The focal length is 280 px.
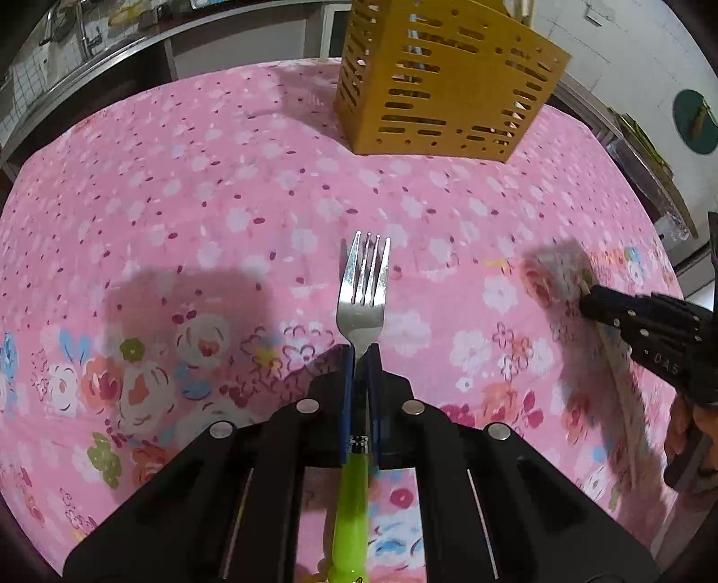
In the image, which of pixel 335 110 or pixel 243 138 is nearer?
pixel 243 138

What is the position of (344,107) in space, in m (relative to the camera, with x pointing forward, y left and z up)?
(0.181, 0.011, 0.137)

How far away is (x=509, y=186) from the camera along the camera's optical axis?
0.650 feet

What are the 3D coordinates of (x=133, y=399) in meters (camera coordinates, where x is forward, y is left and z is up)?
(0.093, 0.110, -0.056)

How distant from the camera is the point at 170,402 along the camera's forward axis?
0.098 meters

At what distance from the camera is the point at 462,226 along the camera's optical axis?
0.168 m

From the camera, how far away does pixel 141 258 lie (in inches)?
4.81

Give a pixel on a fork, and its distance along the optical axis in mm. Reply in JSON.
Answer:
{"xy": [364, 287], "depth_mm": 137}

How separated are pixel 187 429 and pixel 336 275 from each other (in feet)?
0.348

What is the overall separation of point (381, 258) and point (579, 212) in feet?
0.776

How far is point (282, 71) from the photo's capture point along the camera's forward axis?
0.727 ft

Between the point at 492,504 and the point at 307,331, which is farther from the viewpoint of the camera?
the point at 307,331

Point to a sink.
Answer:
[90, 45]

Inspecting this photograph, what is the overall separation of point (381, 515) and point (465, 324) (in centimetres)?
10.7

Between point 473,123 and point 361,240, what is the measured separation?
132 millimetres

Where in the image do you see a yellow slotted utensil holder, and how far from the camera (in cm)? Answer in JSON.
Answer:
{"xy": [442, 85], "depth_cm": 13.7}

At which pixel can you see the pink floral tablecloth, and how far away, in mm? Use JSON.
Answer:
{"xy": [202, 224], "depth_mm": 137}

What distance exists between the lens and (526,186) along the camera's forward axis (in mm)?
204

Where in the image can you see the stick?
(621, 387)

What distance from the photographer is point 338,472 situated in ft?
0.332

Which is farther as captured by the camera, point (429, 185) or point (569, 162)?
point (569, 162)

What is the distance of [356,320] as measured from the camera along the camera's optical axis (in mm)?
131
